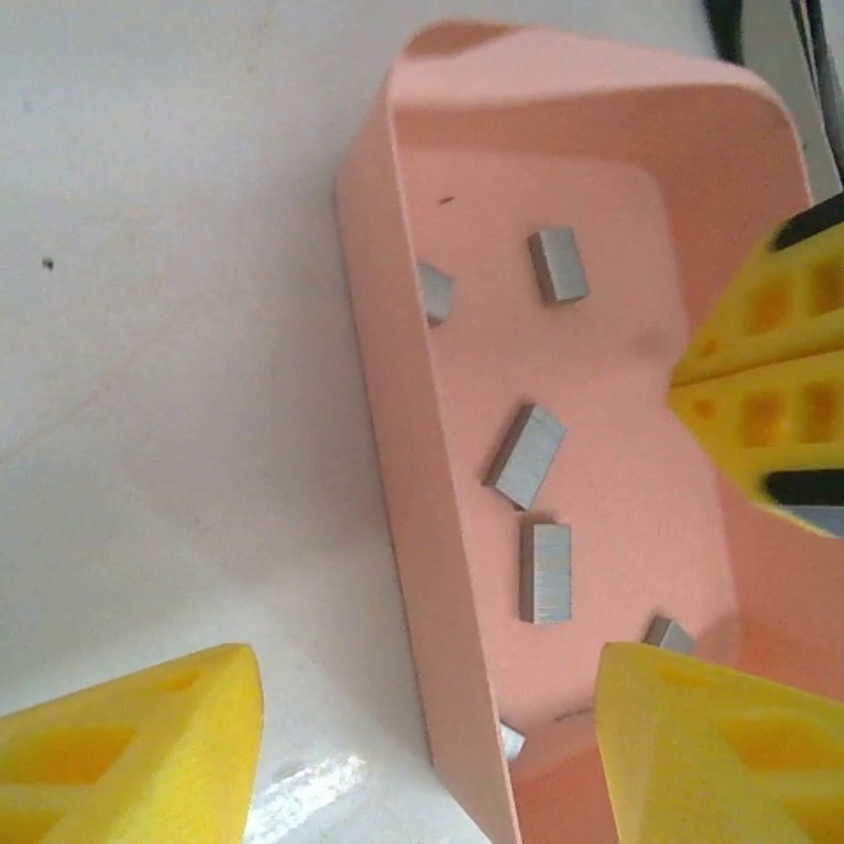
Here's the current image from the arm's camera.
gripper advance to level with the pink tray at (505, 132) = 12.7cm.
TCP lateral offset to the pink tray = 2.1cm right.
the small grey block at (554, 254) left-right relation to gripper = Right.
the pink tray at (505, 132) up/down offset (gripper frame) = 6.2cm up.
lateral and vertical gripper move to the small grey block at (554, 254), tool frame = 3.5cm right; 3.1cm up.
